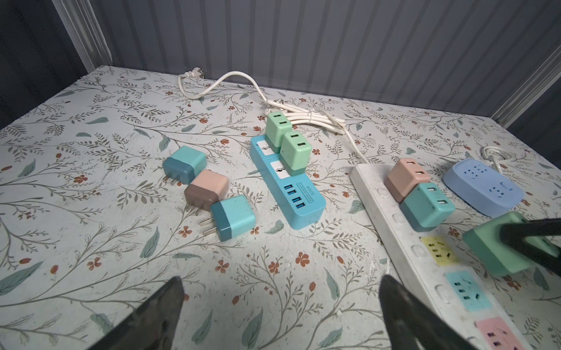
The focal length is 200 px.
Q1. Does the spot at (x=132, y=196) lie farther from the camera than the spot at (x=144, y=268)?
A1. Yes

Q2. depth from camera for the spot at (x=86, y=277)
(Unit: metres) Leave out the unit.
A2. 0.195

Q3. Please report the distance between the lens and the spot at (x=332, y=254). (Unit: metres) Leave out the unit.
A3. 0.248

